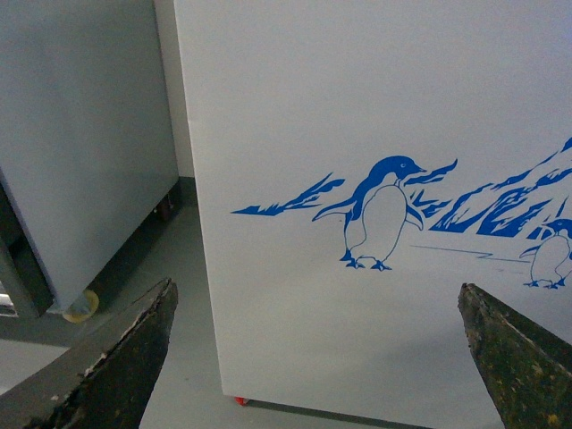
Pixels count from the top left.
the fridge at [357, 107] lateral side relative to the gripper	Right
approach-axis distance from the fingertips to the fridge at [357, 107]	0.226 meters
